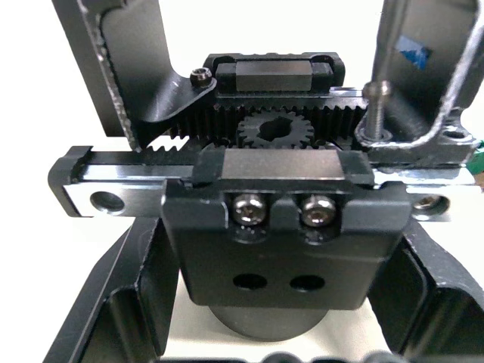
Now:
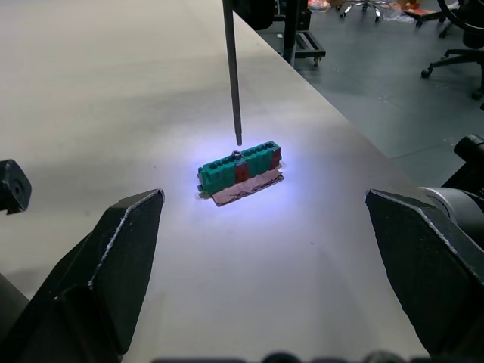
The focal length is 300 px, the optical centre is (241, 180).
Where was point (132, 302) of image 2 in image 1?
on the gripper
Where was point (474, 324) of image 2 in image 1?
on the gripper
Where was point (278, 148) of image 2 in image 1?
out of view
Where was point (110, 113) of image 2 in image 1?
hidden
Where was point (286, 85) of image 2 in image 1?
out of view
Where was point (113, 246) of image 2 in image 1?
on the gripper
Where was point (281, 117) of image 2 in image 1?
out of view
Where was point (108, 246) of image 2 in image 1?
on the gripper
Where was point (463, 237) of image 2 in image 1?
on the gripper
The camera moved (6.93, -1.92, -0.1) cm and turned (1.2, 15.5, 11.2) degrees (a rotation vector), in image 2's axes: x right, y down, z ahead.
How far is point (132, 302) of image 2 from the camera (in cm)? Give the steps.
In image 1: it moves with the camera, so can't triangulate
Estimated depth ≈ 7.4 cm
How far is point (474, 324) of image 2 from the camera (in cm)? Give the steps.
In image 1: it moves with the camera, so can't triangulate
Estimated depth ≈ 5.7 cm
